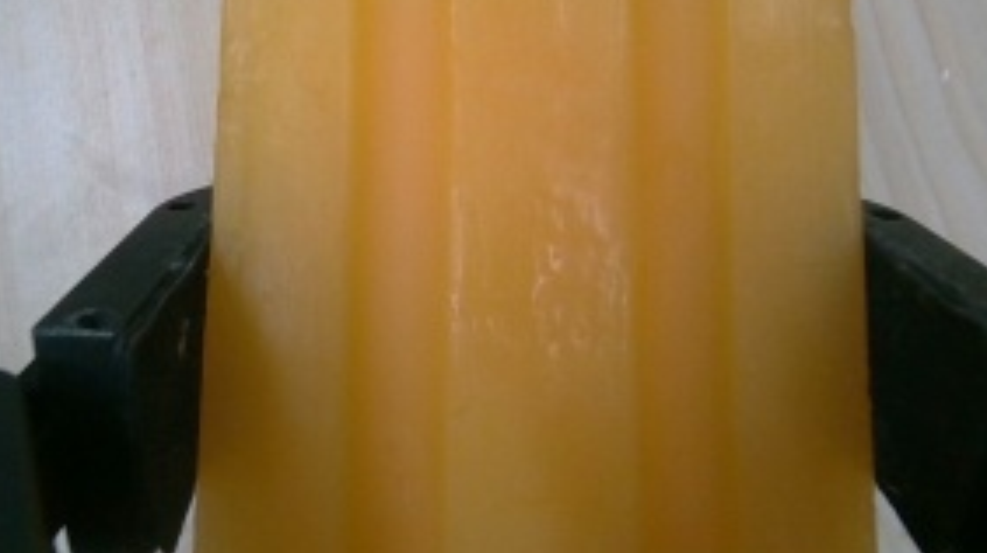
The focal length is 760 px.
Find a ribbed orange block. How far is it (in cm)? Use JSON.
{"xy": [537, 239], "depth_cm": 7.5}
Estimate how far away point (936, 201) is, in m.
0.21
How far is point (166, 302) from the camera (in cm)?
6.9
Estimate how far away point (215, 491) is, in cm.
7.6
